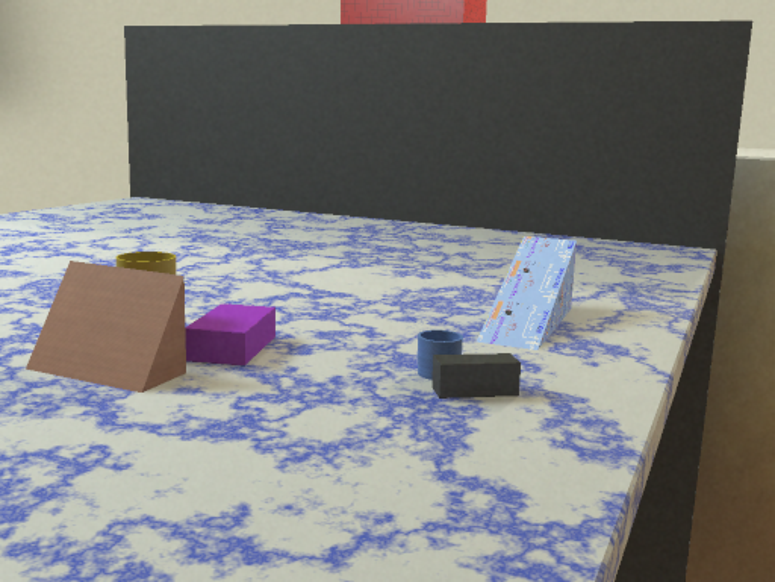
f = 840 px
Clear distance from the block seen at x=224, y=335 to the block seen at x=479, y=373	13.3 cm
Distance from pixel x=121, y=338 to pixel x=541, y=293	34.5 cm
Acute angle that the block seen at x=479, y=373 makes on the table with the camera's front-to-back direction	80°
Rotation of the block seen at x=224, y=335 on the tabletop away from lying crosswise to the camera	81°
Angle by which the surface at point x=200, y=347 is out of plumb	0°
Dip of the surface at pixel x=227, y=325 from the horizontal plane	2°
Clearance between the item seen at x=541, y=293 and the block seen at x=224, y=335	15.9 cm
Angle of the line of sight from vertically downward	77°
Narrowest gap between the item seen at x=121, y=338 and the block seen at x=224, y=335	2.0 cm
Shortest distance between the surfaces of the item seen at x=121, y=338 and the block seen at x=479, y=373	16.6 cm
